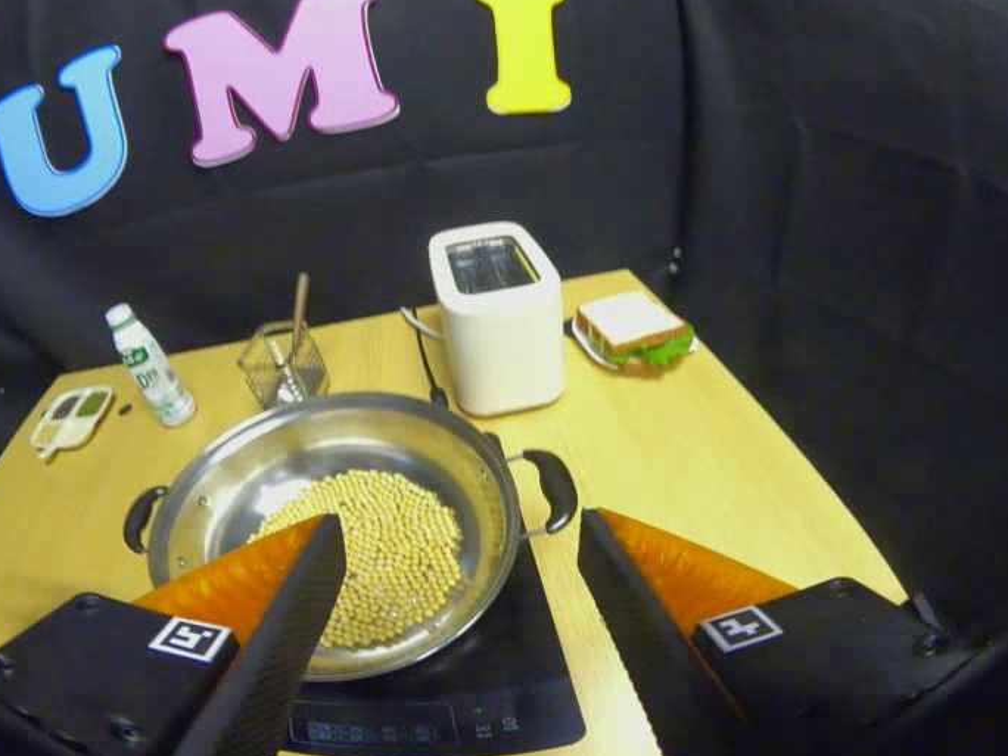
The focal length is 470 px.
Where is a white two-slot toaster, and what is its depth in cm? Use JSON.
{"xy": [497, 317], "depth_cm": 44.0}
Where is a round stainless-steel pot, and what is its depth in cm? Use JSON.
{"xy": [335, 482], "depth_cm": 38.8}
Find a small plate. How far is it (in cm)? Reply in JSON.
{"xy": [591, 352], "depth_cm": 55.7}
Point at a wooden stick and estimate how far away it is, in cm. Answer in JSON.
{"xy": [301, 299], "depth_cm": 59.1}
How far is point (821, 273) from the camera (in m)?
0.653
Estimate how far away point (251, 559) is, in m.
0.107
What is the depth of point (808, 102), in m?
0.556
